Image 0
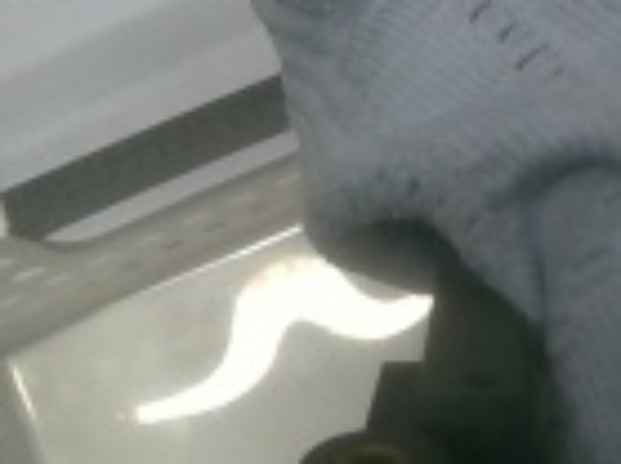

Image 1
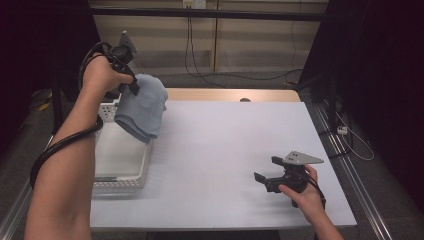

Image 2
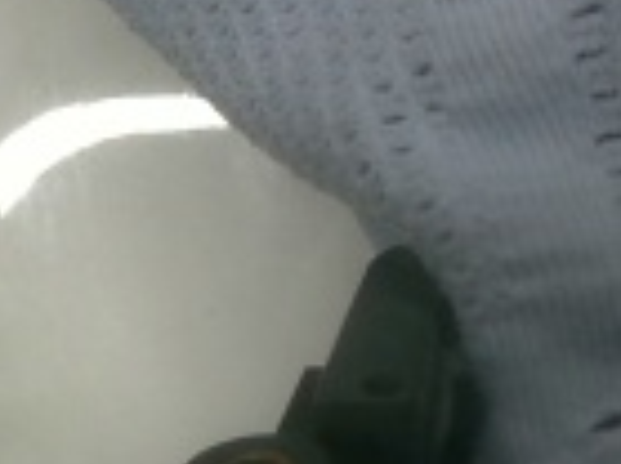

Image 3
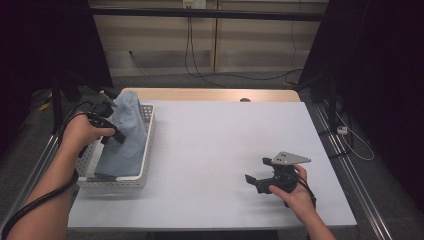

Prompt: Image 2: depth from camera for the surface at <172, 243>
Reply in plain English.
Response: From the lens, the surface at <172, 243> is about 18.7 centimeters away.

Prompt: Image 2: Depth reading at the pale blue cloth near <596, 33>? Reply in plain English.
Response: Along the camera's viewing axis, the pale blue cloth near <596, 33> is 8.4 centimeters out.

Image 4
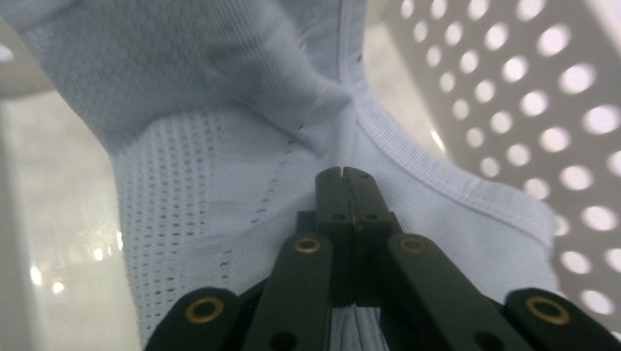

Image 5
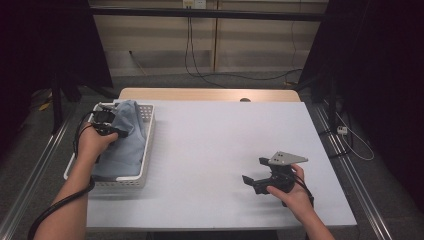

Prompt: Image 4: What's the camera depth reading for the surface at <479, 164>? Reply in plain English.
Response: The z-distance from the camera to the surface at <479, 164> is 14.7 centimeters.

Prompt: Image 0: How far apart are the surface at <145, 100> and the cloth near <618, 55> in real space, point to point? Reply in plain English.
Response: Straight-line distance, the surface at <145, 100> to the cloth near <618, 55>: 27.1 centimeters.

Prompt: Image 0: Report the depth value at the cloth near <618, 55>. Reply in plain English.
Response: Seen from the camera, the cloth near <618, 55> lies at a depth of 8.8 centimeters.

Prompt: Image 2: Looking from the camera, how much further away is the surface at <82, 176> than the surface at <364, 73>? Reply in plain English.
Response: Relative to the surface at <364, 73>, the surface at <82, 176> is further back by 9.5 centimeters.

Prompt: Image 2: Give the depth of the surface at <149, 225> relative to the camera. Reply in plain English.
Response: The surface at <149, 225> is at a depth of 18.7 centimeters.

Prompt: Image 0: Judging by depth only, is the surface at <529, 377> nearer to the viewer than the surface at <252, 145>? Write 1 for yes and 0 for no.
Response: 1

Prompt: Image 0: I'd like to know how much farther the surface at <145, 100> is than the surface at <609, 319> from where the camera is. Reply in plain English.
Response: The additional distance from the camera to the surface at <145, 100>, beyond the surface at <609, 319>, is 26.0 centimeters.

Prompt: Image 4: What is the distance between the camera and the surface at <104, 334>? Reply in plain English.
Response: The surface at <104, 334> has a depth from the camera of 11.9 centimeters.

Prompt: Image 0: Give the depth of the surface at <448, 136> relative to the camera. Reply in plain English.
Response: Along the camera's viewing axis, the surface at <448, 136> is 9.0 centimeters out.

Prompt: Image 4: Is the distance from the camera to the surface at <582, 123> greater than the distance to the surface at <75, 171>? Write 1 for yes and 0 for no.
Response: 0

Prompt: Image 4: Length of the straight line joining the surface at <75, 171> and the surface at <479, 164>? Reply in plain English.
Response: The distance from the surface at <75, 171> to the surface at <479, 164> is 17.8 centimeters.

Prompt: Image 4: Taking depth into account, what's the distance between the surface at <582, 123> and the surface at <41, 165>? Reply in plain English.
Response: The real-world distance between the surface at <582, 123> and the surface at <41, 165> is approximately 20.3 centimeters.

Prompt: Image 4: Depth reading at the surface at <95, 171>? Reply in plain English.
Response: The surface at <95, 171> appears at a camera distance of 13.4 centimeters.

